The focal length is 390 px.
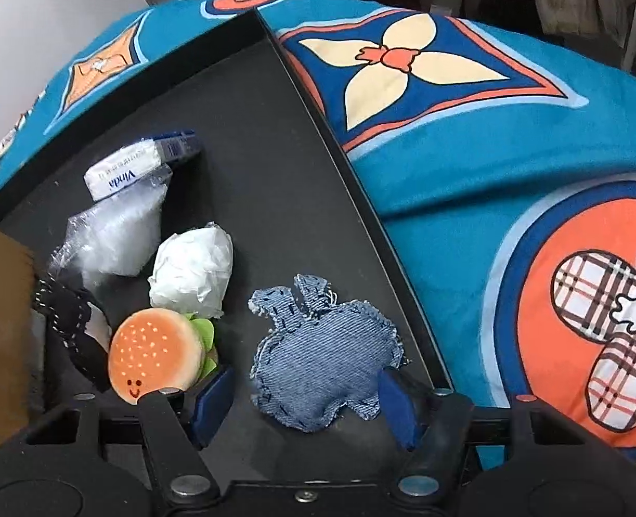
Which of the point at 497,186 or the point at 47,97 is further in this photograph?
the point at 47,97

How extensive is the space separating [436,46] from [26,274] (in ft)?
1.031

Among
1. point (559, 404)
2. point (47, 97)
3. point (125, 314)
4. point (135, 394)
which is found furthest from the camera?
point (47, 97)

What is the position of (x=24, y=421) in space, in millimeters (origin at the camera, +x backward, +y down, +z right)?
(-157, 89, -165)

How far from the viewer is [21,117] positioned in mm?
465

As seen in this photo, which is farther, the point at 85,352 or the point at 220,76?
the point at 220,76

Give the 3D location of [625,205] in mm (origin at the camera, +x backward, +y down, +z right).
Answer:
(-147, -29, 153)

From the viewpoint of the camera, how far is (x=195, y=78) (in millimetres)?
286

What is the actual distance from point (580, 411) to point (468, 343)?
0.058m

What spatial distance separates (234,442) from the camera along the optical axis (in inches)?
5.94

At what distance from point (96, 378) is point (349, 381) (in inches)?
4.72

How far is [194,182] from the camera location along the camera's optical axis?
23.0 cm

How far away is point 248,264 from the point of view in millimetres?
190

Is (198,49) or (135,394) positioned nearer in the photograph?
(135,394)

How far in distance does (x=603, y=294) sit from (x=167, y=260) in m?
0.200

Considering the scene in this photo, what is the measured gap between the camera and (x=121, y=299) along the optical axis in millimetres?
205

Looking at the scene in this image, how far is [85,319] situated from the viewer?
15.7 centimetres

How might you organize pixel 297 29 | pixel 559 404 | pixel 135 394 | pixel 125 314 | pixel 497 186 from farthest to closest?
pixel 297 29, pixel 125 314, pixel 497 186, pixel 135 394, pixel 559 404

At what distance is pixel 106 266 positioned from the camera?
0.184 meters

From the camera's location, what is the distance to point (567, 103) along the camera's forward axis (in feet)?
0.586

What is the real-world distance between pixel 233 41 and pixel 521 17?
0.513m

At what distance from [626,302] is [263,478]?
0.175 metres

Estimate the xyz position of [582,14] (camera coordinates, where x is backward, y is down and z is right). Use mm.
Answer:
(-354, -336, 359)
